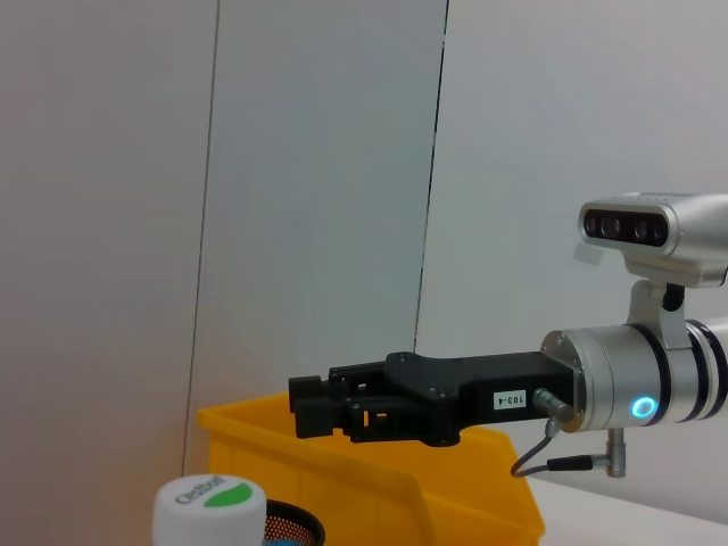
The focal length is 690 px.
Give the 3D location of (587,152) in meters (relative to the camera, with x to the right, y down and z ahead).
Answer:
(0.261, -0.139, 0.788)

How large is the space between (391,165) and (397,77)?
0.313ft

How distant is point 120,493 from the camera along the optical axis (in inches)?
18.83

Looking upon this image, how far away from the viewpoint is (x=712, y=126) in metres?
0.731

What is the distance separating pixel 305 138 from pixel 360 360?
261 mm

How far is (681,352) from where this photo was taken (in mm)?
359

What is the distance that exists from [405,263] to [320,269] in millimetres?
194

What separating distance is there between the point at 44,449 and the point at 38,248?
0.122m

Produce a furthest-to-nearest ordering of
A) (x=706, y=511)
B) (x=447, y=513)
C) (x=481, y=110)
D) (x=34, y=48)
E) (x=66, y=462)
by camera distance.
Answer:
(x=481, y=110) → (x=706, y=511) → (x=447, y=513) → (x=66, y=462) → (x=34, y=48)

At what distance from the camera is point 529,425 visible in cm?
82.7

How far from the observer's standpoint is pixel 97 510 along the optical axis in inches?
18.22

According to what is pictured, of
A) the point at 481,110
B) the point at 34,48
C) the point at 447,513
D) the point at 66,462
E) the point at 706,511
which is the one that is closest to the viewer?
the point at 34,48

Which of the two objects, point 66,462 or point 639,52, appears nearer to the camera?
point 66,462

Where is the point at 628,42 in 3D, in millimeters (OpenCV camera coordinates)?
(297, -256, 765)

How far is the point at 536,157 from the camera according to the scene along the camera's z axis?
813 millimetres

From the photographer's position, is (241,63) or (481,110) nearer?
(241,63)

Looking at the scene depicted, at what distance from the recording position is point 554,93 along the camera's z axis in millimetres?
802

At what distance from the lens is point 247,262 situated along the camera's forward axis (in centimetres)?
57.0

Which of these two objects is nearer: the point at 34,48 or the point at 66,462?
the point at 34,48

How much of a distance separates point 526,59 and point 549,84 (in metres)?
0.042

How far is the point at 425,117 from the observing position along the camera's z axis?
0.843 m

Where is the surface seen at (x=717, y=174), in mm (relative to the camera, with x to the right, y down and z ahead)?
(376, -106, 730)

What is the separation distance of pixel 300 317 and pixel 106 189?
25.2cm
